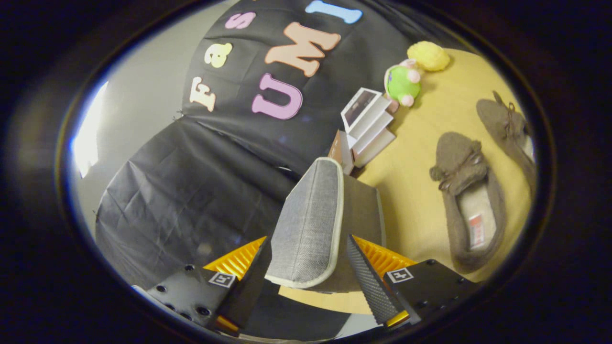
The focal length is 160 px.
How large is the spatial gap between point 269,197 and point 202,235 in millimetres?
512

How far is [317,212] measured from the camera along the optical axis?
0.719ft

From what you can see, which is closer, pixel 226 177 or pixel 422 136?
pixel 422 136

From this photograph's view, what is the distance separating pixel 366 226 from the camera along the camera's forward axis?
0.834 feet

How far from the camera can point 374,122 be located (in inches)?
15.04

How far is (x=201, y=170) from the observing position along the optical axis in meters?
0.87

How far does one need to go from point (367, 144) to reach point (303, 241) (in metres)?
0.37

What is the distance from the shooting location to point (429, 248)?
171 mm

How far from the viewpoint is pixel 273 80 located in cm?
72.3

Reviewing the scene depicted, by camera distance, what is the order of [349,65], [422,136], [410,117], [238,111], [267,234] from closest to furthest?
[422,136]
[410,117]
[349,65]
[267,234]
[238,111]

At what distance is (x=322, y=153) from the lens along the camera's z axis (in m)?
1.08

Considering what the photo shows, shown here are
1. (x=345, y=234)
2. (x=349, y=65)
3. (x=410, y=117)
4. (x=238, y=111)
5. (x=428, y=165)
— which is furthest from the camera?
(x=238, y=111)

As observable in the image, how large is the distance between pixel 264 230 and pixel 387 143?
2.600 ft

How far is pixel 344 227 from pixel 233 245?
2.444 feet

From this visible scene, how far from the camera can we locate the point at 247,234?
0.77m

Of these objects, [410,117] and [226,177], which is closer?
[410,117]

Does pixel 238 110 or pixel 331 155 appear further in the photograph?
pixel 238 110

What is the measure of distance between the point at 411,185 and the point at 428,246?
0.487 feet

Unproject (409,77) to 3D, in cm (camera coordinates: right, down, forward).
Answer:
(27.3, -31.7, 27.1)

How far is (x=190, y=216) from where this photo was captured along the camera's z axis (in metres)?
0.68

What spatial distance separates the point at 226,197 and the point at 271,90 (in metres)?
0.79

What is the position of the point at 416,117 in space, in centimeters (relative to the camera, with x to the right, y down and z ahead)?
(29.4, -19.1, 32.9)

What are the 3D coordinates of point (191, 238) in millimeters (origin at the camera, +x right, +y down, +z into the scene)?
(-638, 374, 610)
